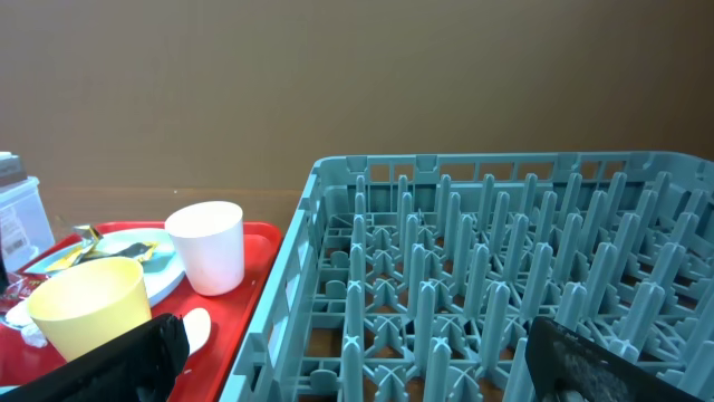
Query: What's the depth of the spot at (511,273) in this frame, in cm?
Result: about 38.2 centimetres
Query: What is the depth separation between the spot at (482,183) and the spot at (29,141), the farther of the two, in cm?
Result: about 18.0 centimetres
Query: How far off is the spot at (356,103) from whoever took this picture, in cm?
Result: about 58.9 centimetres
Query: Could you estimate how far the spot at (291,261) is from the camera, in cm?
Result: about 27.4 centimetres
Query: How far do you reckon the spot at (182,185) is from the spot at (291,261), in cm?
Result: about 49.3 centimetres
Query: From where this photo was taken, how far away is the spot at (278,134), in cm?
Result: about 62.2 centimetres
